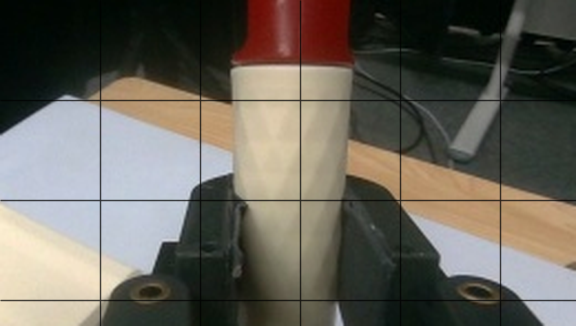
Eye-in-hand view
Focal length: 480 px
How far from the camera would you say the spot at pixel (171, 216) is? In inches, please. It's 15.6 in away.
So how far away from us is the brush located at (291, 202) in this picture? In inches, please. Around 3.5 in.
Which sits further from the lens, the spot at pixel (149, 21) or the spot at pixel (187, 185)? The spot at pixel (149, 21), I'd say.
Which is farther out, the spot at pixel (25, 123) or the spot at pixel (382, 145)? the spot at pixel (382, 145)
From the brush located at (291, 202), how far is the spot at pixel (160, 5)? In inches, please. About 60.3 in apart.
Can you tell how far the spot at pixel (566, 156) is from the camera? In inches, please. Its depth is about 58.9 in.
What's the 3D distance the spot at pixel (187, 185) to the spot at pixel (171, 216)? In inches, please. It comes to 1.6 in.
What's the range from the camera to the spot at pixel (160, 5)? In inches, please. Looks like 58.4 in.
